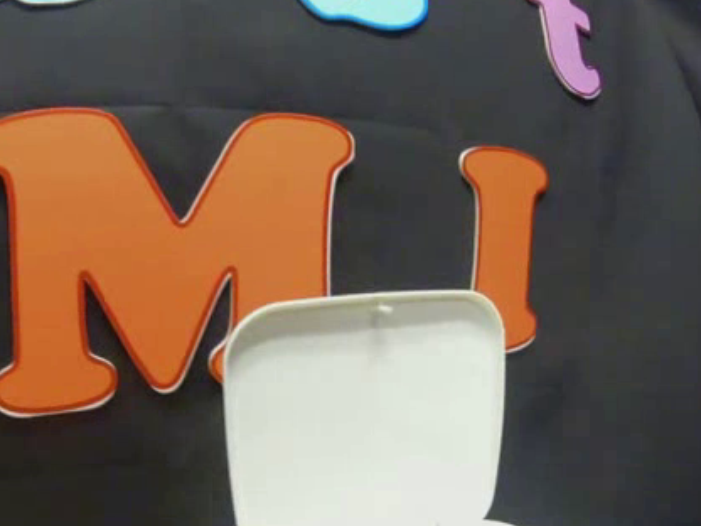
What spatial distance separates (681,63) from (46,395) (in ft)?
4.508

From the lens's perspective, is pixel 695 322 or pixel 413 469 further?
pixel 695 322

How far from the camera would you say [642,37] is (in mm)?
986

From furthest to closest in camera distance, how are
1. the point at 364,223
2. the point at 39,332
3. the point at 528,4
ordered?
1. the point at 528,4
2. the point at 364,223
3. the point at 39,332

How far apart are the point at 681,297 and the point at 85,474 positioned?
1.028 m

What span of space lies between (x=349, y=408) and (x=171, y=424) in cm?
27.4

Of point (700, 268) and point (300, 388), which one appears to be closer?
point (300, 388)

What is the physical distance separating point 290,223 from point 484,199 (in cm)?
28.0

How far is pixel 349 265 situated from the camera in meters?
0.596

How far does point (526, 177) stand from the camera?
747 millimetres

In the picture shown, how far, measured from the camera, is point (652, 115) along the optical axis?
928 millimetres

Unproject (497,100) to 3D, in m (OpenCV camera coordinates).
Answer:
(0.211, -0.272, 0.727)

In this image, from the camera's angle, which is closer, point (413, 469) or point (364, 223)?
point (413, 469)

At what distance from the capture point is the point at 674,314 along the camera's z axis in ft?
2.903

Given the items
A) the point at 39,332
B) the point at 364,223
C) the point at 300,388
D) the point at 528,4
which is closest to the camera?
the point at 300,388

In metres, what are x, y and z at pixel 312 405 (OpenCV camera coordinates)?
(-0.022, 0.098, 0.315)

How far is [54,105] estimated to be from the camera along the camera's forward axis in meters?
0.449

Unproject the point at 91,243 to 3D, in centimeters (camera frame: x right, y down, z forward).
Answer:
(-24.0, -3.0, 46.8)

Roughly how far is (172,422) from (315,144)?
372 mm

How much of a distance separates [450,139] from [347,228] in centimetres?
20.9

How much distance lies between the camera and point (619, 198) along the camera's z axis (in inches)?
33.54

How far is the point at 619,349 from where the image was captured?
81.6 centimetres

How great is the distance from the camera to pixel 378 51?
24.88 inches
